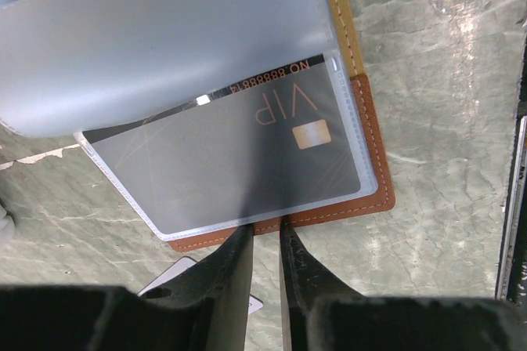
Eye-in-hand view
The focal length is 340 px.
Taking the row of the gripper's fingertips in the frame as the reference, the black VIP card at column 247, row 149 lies above it.
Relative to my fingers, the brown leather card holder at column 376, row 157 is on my right.
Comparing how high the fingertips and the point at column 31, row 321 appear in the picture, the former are higher.
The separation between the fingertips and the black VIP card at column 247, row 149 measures 1.8 in.
